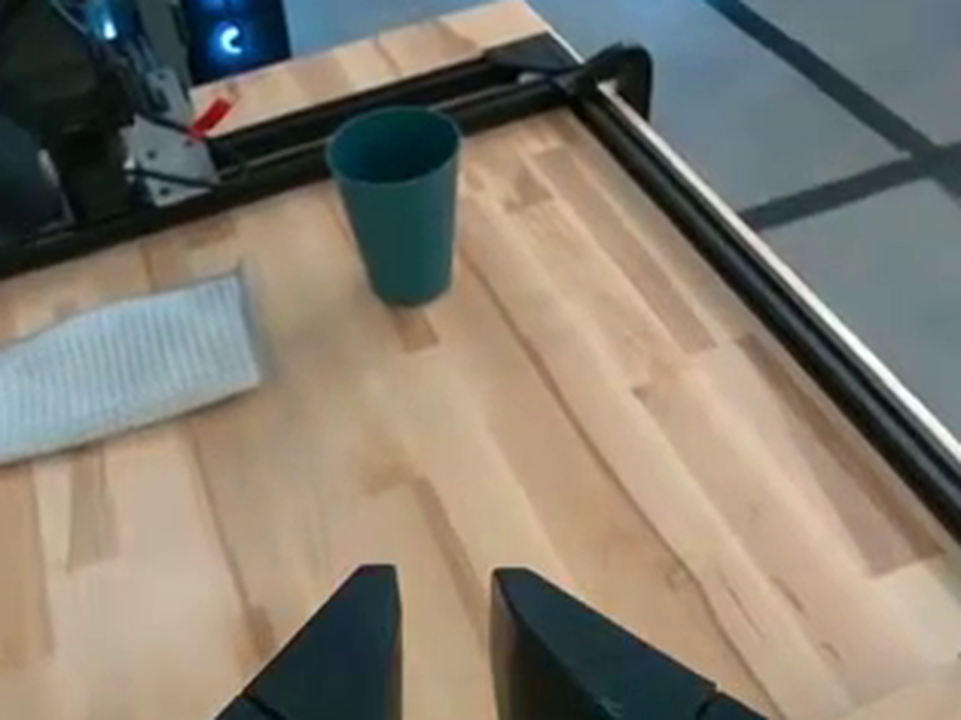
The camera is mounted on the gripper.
From the image, estimate how long the dark green cup really is.
A) 3 inches
B) 1 inch
C) 5 inches
Answer:
C) 5 inches
What's the camera's distance to the dark green cup?
A) 109 inches
B) 50 inches
C) 23 inches
D) 239 inches
Answer:
C) 23 inches
